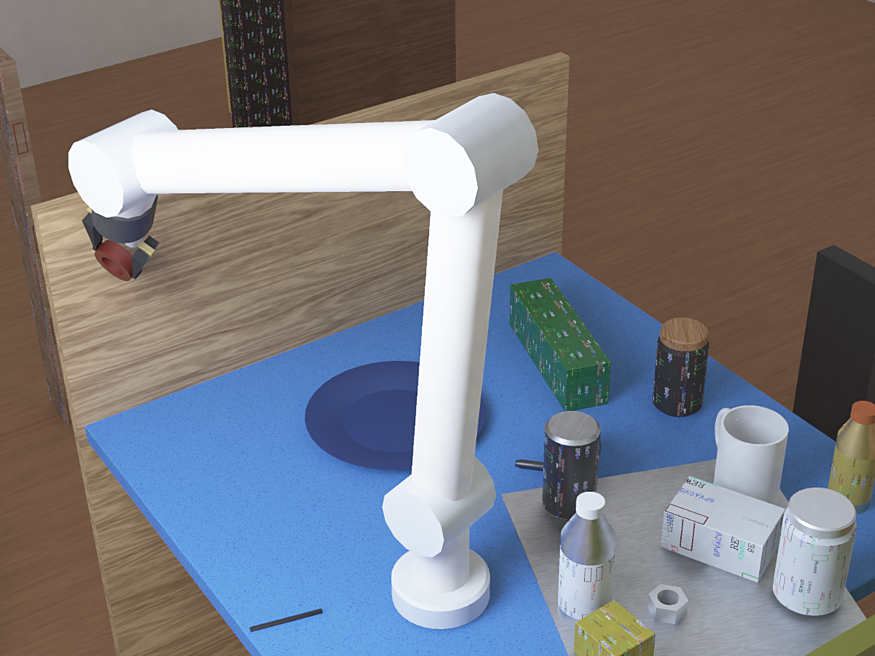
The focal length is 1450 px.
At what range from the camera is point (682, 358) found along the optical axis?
1.867 meters

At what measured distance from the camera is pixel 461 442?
4.865ft

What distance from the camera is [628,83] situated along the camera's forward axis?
4.744 m

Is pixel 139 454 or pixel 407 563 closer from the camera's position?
pixel 407 563

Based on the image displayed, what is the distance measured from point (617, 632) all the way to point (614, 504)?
266 millimetres

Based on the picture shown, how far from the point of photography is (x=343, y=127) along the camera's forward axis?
1361 mm

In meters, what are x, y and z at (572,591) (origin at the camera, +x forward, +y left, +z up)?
(1.576, -0.147, -0.287)

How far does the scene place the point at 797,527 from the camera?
156.1 centimetres

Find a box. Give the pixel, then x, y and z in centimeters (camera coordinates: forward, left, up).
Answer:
(722, 528), at (165.5, -32.6, -23.0)

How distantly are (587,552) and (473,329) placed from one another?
1.000 feet

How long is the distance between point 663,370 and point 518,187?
0.428 m

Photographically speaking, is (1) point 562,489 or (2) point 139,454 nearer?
(1) point 562,489

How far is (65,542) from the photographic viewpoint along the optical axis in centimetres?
291.6

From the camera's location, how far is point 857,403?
171.0 centimetres

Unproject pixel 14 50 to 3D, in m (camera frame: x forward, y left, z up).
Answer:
(4.697, 1.374, 0.901)

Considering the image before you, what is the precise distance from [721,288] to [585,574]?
223.6 centimetres

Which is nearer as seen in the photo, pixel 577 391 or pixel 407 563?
pixel 407 563

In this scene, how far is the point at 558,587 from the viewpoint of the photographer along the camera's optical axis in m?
1.603
